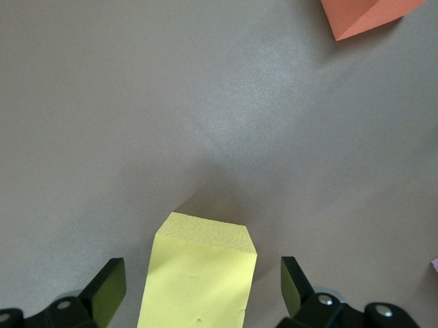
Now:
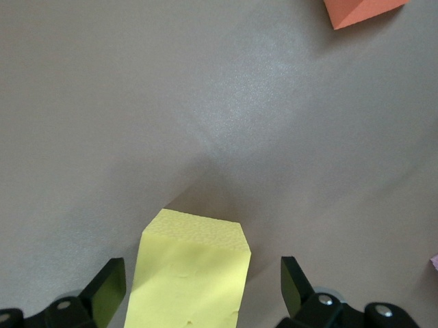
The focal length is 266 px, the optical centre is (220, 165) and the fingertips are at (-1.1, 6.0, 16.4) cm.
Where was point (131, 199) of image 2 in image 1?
[142, 203]
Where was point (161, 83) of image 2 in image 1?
[171, 92]
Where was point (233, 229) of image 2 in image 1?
[240, 231]
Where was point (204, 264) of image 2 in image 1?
[213, 265]
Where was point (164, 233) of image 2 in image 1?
[175, 235]
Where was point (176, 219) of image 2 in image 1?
[185, 222]
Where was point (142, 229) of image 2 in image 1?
[153, 231]
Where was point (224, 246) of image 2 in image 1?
[232, 248]
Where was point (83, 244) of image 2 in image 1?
[97, 246]
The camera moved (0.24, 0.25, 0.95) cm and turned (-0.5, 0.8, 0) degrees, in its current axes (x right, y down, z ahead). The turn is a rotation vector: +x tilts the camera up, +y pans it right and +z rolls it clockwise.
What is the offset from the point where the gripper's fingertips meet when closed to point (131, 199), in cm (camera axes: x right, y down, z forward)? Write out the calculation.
Same point in image 1: (142, 203)
Lens distortion: small
Corrected for the turn = (142, 203) rotated by (0.5, -0.8, 0) degrees = (138, 201)
Parallax in x = 138 − 131 = 7 px, too small to triangulate
Depth by eye ≈ 19.8 cm
Right of the camera = (x − centre x) × depth ÷ focal length = (131 − 220) × 19.8 ÷ 266 = -6.6 cm
Down from the camera = (y − centre y) × depth ÷ focal length = (199 − 165) × 19.8 ÷ 266 = 2.5 cm
Offset = (right, down, depth) − fingertips = (-6.6, 2.5, 19.8) − (-1.1, 6.0, 16.4) = (-5.5, -3.5, 3.4) cm
Between the fingers? no
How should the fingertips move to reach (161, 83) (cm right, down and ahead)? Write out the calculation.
Same point in image 1: (171, 92)
Lens distortion: small
Corrected for the turn = (171, 92) rotated by (0.5, -0.8, 0) degrees = (167, 89)
Parallax in x = 167 − 161 = 6 px, too small to triangulate
Depth by eye ≈ 19.6 cm
Right of the camera = (x − centre x) × depth ÷ focal length = (161 − 220) × 19.6 ÷ 266 = -4.3 cm
Down from the camera = (y − centre y) × depth ÷ focal length = (83 − 165) × 19.6 ÷ 266 = -6.0 cm
Offset = (right, down, depth) − fingertips = (-4.3, -6.0, 19.6) − (-1.1, 6.0, 16.4) = (-3.2, -12.0, 3.2) cm
Between the fingers? no
